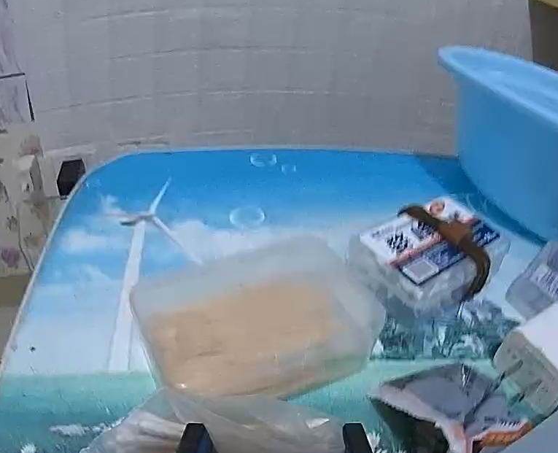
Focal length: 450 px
(1) Does the point at x=366, y=421 lie farther from the camera than the point at x=507, y=82?
Solution: no
(2) the point at x=238, y=361 vs the point at x=496, y=69, which is further away
Reply in plain English.
Solution: The point at x=496, y=69, I'd say.
(3) camera to the point at x=14, y=250 distance pls
Report lengths in centimeters. Reply in plain English.
Solution: About 84.7 cm from the camera.
(4) Checking: how far is the point at x=216, y=284 from the point at x=238, y=361? Report lengths in centimeters. Reply in plain English.
Solution: Just about 4.6 cm.
(5) Work out how far the point at x=110, y=369 is from the camera's viewpoint. Report lengths in centimeters. Reply in plain English.
Solution: It's roughly 17.6 cm from the lens.
(6) Checking: how far is the point at x=216, y=284 from my camera right now? Report lengths in centimeters. Reply in plain English.
Solution: That's 20.8 cm.
